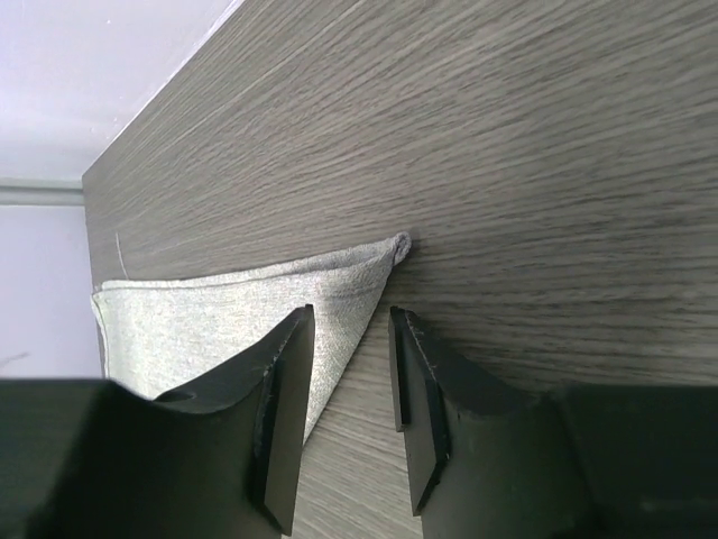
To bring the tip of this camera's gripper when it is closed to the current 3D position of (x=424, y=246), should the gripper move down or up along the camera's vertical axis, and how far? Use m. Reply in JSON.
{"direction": "up", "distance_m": 0.025}

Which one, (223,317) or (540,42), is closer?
(540,42)

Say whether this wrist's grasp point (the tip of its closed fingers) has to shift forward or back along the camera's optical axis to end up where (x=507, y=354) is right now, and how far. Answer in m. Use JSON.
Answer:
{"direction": "back", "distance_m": 0.027}

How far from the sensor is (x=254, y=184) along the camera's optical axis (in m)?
0.220

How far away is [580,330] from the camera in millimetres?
107

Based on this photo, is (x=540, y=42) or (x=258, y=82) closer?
(x=540, y=42)

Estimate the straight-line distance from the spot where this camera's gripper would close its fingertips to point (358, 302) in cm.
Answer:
0.9

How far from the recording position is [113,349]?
482 millimetres

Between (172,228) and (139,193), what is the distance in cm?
8.1

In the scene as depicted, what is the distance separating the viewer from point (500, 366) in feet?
0.407

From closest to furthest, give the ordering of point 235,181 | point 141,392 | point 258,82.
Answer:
point 258,82
point 235,181
point 141,392

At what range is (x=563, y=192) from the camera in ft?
0.351

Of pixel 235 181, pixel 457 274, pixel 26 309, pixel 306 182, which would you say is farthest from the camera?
pixel 26 309

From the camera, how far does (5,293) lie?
1.785ft

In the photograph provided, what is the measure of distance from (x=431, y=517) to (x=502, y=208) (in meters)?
0.078

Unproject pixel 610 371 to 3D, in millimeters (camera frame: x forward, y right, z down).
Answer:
(102, 59, 24)

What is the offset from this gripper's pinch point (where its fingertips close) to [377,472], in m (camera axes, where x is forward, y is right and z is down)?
(0.019, 0.009, 0.060)

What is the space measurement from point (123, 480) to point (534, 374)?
10.3cm

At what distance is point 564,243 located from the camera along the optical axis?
0.354 feet

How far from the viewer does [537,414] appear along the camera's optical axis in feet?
0.123

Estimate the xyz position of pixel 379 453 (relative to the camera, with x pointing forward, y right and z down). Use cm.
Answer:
(16.6, 0.7, 7.0)

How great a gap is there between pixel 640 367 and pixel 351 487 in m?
0.127

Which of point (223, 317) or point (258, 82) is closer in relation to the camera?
point (258, 82)

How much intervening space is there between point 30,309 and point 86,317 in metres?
0.064

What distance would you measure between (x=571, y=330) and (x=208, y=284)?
218mm

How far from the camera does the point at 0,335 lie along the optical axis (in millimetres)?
540

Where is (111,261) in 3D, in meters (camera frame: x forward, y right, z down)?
(0.456, -0.261, -0.008)
